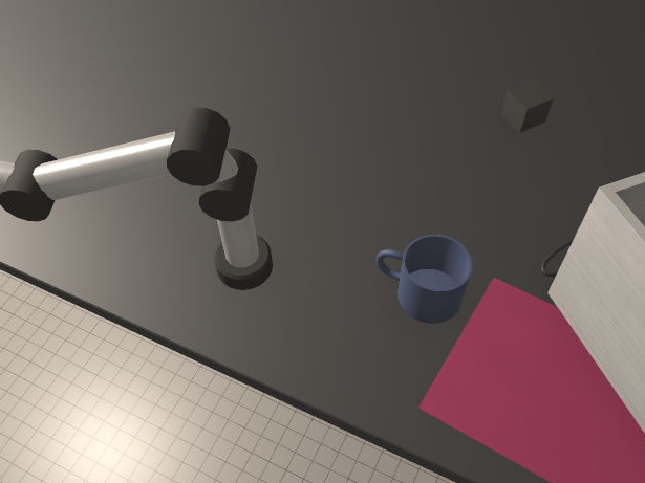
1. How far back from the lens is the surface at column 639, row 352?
Around 77.1 centimeters.
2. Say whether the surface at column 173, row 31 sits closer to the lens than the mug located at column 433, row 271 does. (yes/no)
No.
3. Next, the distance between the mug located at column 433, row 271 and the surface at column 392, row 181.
approx 17.6 centimeters
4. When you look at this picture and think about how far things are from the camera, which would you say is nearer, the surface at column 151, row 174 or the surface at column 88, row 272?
Looks like the surface at column 151, row 174.
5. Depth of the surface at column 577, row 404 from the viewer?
Depth: 83.2 centimeters.
